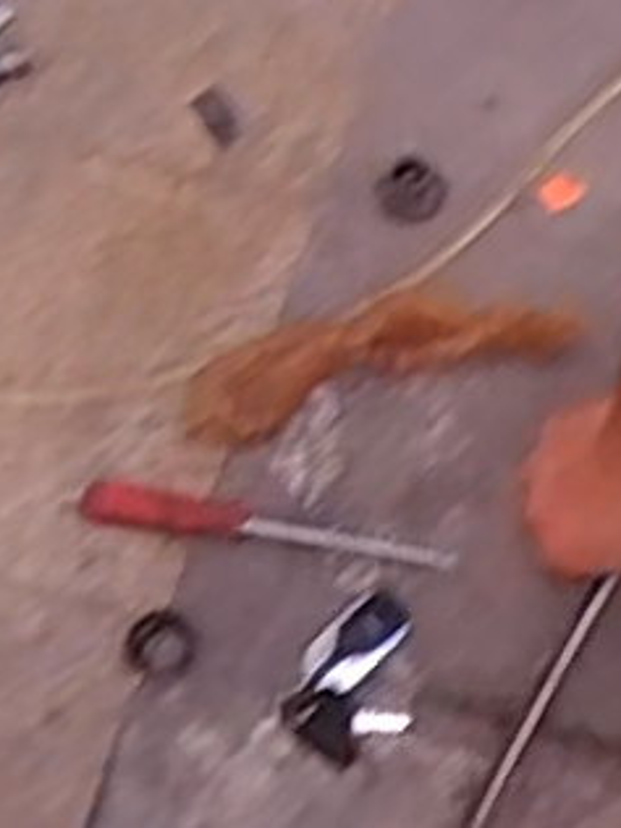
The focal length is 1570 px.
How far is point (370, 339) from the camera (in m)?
0.95
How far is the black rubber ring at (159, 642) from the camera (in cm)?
90.7
